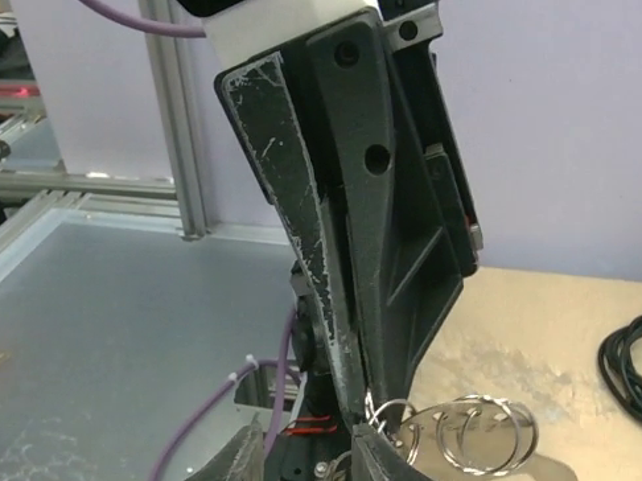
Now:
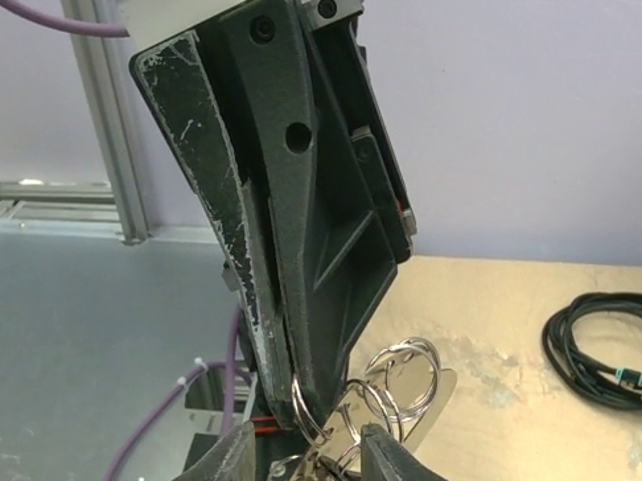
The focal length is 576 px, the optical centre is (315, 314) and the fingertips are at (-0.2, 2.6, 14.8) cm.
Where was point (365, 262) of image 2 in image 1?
[431, 276]
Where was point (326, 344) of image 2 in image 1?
[396, 357]
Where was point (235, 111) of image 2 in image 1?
[316, 131]
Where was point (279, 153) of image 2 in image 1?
[358, 174]
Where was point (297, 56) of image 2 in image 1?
[379, 80]
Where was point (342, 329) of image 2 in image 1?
[411, 343]
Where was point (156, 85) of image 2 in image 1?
[241, 104]
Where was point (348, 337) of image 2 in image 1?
[416, 351]
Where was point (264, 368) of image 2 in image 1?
[340, 381]
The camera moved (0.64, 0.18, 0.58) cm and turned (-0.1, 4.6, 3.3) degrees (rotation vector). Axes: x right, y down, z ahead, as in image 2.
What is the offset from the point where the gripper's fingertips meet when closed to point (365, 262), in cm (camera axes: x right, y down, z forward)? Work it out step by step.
In image 1: (431, 276)
Lens distortion: small
Corrected for the turn = (431, 276) rotated by (0.1, -4.6, -3.3) degrees = (381, 270)
Parallax in x = 381 - 365 = 16 px
Pixels from centre = 381 - 315 = 66 px
Depth = (focal length * move right - pixels from centre * move ahead) / parallax = (576 * 0.64 - 66 * 0.58) / 16 = (368.64 - 38.28) / 16 = 330.36 / 16 = 20.6 cm
Right of the camera = (x - centre x) * depth / focal length = (365 - 315) * 20.6 / 576 = 1.8 cm
Down from the camera = (y - centre y) * depth / focal length = (262 - 314) * 20.6 / 576 = -1.9 cm
Offset = (right, down, depth) - fingertips = (1.8, -1.9, 20.6) - (-0.2, 2.6, 14.8) = (2.0, -4.5, 5.8) cm
Between the fingers? no
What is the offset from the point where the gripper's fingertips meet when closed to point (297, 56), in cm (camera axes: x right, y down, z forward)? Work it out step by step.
In image 1: (379, 80)
Lens distortion: small
Corrected for the turn = (379, 80) rotated by (0.1, -4.6, -3.3) degrees = (319, 78)
Parallax in x = 319 - 297 = 22 px
Pixels from centre = 319 - 315 = 4 px
Depth = (focal length * move right - pixels from centre * move ahead) / parallax = (576 * 0.64 - 4 * 0.58) / 22 = (368.64 - 2.32) / 22 = 366.32 / 22 = 16.7 cm
Right of the camera = (x - centre x) * depth / focal length = (297 - 315) * 16.7 / 576 = -0.5 cm
Down from the camera = (y - centre y) * depth / focal length = (56 - 314) * 16.7 / 576 = -7.5 cm
Offset = (right, down, depth) - fingertips = (-0.5, -7.5, 16.7) - (-0.2, 2.6, 14.8) = (-0.3, -10.1, 1.9) cm
Between the fingers? no
